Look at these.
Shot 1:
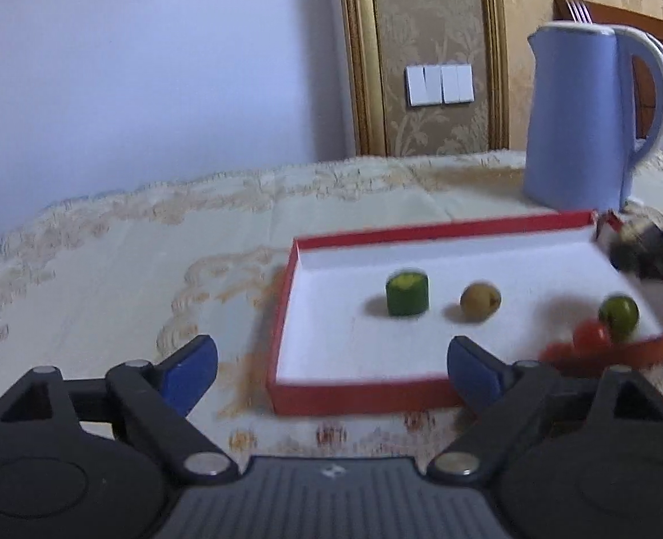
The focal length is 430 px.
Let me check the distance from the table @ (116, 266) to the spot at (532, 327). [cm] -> 43.7
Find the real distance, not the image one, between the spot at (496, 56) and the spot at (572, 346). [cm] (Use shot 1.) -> 90.8
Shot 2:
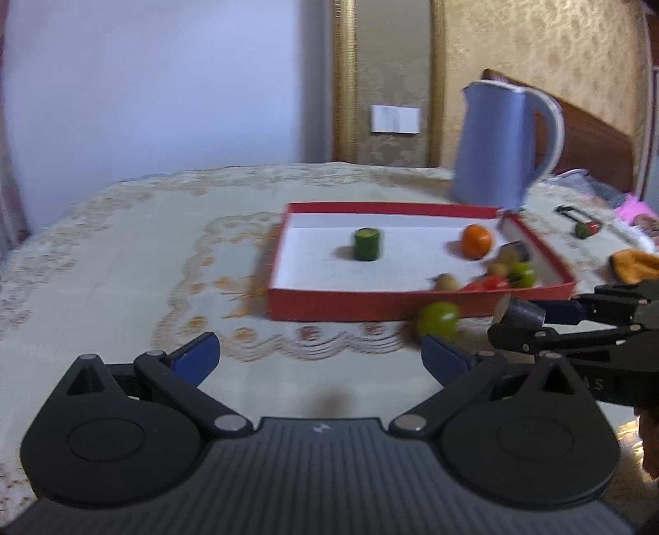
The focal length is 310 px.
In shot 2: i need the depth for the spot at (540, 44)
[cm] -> 89.5
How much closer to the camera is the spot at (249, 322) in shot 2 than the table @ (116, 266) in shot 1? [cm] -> 20.6
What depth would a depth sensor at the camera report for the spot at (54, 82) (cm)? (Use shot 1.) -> 79.0
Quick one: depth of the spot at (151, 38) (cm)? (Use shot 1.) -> 81.1
